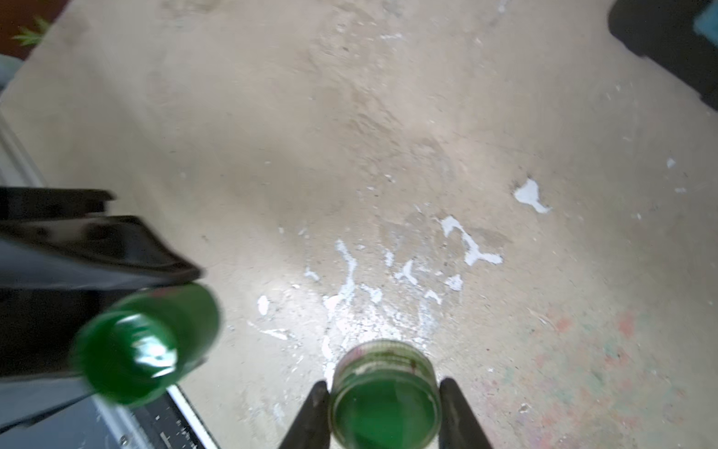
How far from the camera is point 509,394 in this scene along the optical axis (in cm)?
25.8

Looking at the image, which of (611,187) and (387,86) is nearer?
(611,187)

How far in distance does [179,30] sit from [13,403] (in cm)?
37.8

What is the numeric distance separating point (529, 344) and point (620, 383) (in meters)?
0.073

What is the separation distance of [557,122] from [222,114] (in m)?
0.340

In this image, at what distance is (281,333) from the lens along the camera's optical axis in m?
0.319

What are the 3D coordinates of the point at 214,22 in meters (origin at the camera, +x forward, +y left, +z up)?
(0.364, 0.163, 0.215)

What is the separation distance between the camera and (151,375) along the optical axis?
0.343 ft

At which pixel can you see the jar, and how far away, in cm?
[146,343], 10.4 cm

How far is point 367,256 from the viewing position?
30.0cm

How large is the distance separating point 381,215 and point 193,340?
20.8 cm

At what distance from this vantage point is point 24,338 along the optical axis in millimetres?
145

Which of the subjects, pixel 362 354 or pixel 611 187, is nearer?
pixel 362 354

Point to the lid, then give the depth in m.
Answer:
(385, 412), 0.084 m

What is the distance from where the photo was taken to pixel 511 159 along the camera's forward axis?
0.270 metres

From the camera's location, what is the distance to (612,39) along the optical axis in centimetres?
25.4

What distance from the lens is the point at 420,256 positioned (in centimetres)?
28.6

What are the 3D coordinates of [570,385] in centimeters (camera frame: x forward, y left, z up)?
(24.7, -17.7, -12.5)

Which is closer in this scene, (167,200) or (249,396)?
(249,396)
